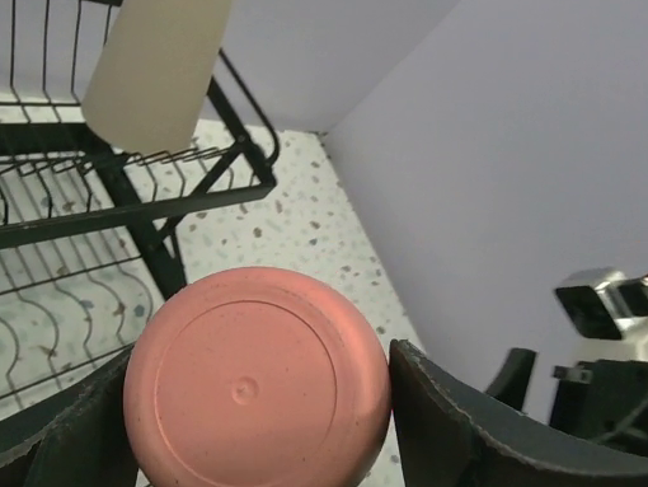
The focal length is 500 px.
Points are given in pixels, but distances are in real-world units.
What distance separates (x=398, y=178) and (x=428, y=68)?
0.650ft

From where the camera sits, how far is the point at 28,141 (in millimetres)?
509

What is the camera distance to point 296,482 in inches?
4.03

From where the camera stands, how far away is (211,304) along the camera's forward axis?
116 mm

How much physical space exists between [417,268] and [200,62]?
645 millimetres

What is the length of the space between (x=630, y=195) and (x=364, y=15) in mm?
463

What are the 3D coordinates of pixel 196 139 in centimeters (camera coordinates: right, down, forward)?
(-19.5, -15.8, 75.4)

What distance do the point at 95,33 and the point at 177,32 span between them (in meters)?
0.341

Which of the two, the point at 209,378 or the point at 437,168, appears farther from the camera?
the point at 437,168

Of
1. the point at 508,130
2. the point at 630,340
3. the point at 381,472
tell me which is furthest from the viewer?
the point at 508,130

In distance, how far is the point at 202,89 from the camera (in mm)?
371

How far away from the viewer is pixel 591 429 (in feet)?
0.854

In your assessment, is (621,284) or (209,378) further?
(621,284)

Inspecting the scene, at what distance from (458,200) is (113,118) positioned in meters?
0.635

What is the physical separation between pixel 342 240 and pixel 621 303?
0.579 meters

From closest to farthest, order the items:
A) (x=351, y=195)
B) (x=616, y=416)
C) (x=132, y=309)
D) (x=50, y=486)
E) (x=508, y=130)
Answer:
(x=50, y=486) → (x=616, y=416) → (x=132, y=309) → (x=508, y=130) → (x=351, y=195)

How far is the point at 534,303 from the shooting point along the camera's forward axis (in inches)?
30.69

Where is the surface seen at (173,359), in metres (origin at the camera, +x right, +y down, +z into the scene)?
(-0.034, 0.026, 0.111)

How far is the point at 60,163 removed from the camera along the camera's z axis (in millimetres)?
568

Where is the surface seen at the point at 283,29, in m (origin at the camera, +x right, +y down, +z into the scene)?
(-0.058, -0.307, 0.725)

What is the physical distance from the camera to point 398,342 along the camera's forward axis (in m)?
0.139

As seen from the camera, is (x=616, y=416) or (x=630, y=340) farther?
(x=630, y=340)

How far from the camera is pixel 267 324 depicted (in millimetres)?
114
